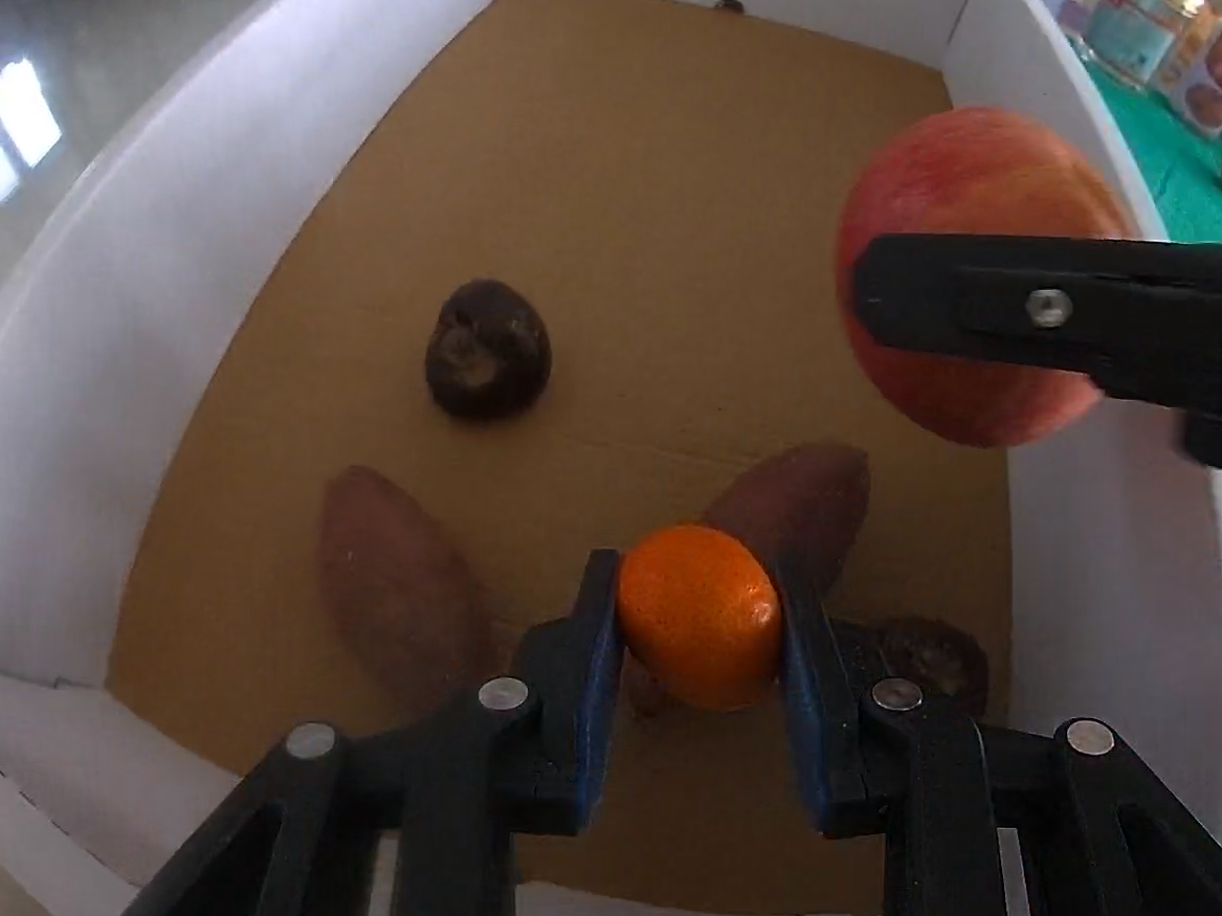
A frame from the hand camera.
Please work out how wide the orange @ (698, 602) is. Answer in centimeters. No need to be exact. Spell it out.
three centimetres
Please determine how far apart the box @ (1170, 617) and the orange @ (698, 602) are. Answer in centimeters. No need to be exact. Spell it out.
twelve centimetres
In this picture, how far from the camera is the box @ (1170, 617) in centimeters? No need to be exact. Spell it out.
twelve centimetres
